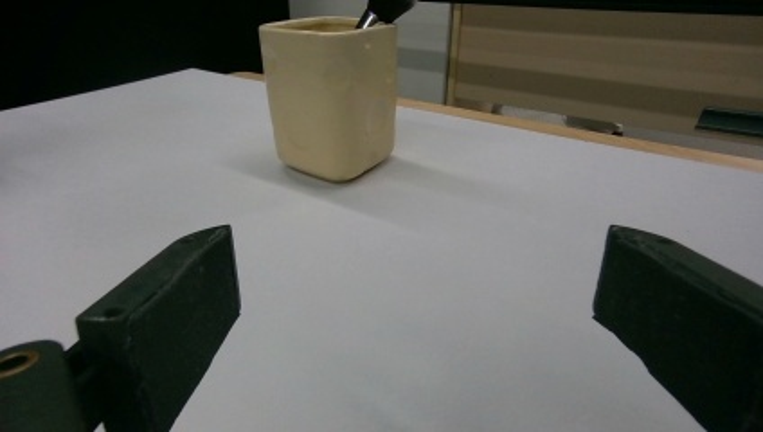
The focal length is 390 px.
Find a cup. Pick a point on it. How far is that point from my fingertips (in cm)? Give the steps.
Where the fingertips would meet: pixel (411, 238), depth ≈ 11.2 cm
Cup: pixel (330, 62), depth ≈ 25.2 cm
Forward = object depth - fingertip depth = 25.2 - 11.2 = 14.0 cm
Right of the fingertips ≈ -4.1 cm
Down from the fingertips ≈ -10.6 cm
Total distance = √(forward² + right² + down²) = √(14.0² + (-4.1)² + (-10.6)²) = 18.0 cm
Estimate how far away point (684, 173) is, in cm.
31.9
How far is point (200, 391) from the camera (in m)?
0.159
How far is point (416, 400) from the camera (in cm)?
15.5
